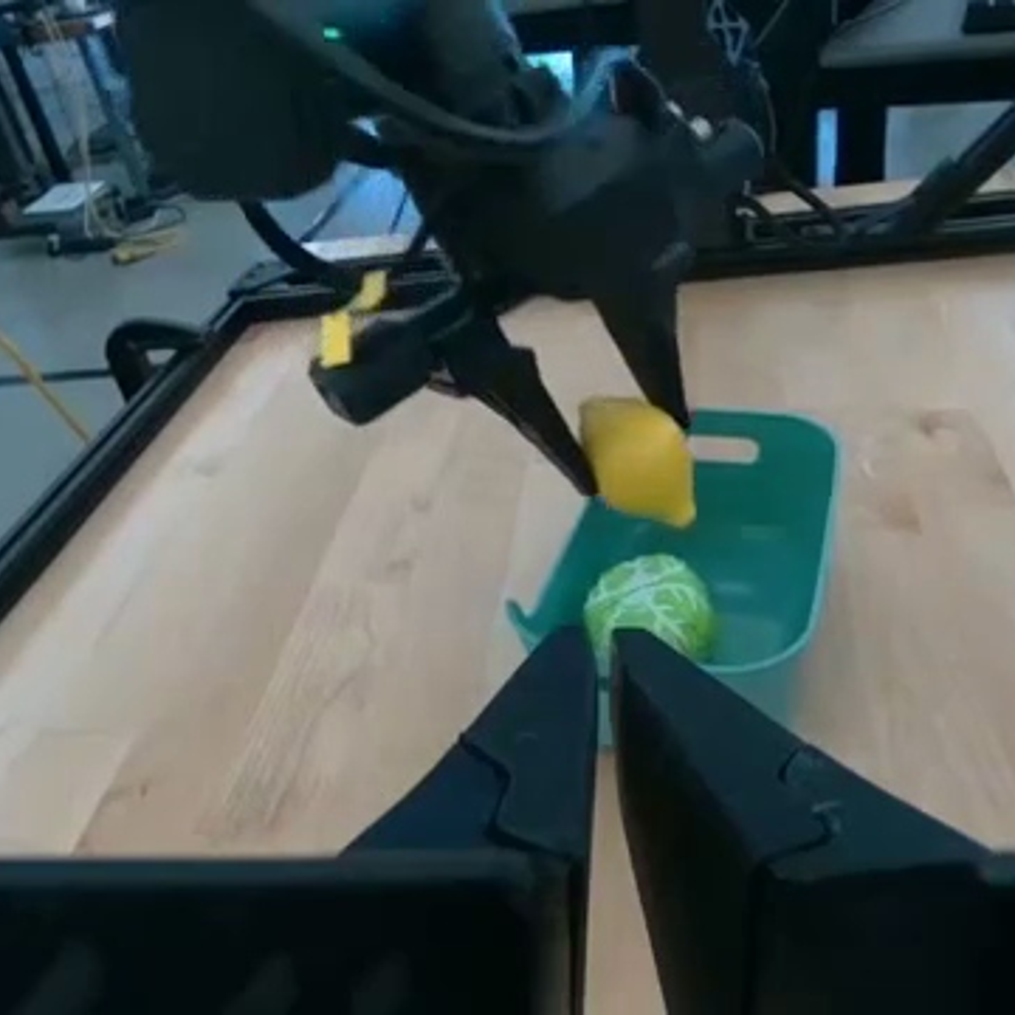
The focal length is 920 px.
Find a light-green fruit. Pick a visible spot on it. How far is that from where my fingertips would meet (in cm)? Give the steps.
Where the fingertips would meet: pixel (607, 676), depth ~ 11.0 cm
Light-green fruit: pixel (649, 593), depth ~ 33.0 cm
Ahead = object depth - fingertip depth = 33.0 - 11.0 = 22.0 cm
Right of the fingertips ~ 3.6 cm
Down from the fingertips ~ 0.9 cm
Distance = sqrt(ahead**2 + right**2 + down**2) = sqrt(22.0**2 + 3.6**2 + 0.9**2) = 22.3 cm
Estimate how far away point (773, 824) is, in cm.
6.2
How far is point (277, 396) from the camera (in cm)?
60.9
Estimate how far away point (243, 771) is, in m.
0.349
